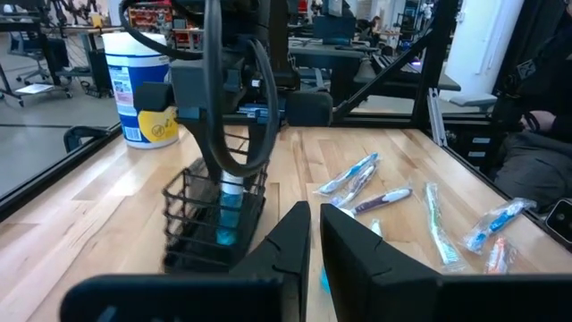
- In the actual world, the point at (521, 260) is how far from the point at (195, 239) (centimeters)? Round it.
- 41 cm
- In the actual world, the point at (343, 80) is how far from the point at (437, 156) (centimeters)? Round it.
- 60 cm
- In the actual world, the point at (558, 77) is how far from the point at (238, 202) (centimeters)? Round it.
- 96 cm
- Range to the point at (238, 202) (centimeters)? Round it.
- 32 cm
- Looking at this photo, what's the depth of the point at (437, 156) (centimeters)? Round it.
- 65 cm
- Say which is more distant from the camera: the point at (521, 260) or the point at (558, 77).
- the point at (558, 77)
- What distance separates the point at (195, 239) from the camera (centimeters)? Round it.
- 34 cm
